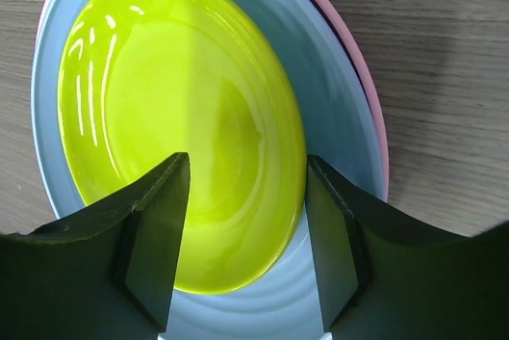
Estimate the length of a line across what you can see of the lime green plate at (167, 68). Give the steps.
Physical span ~ 13.5 cm
Edge pixels: (75, 23), (294, 229)
Apparent span = sqrt((294 - 75)**2 + (229 - 23)**2) = 301 px
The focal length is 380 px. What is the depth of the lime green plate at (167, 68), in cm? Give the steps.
Depth = focal length * physical span / apparent span = 380 * 13.5 / 301 = 17.0 cm
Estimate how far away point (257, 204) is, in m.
0.16
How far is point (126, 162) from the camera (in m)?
0.20
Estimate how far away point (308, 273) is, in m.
0.16
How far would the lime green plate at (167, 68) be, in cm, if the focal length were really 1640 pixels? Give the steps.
Depth = focal length * physical span / apparent span = 1640 * 13.5 / 301 = 73.6 cm
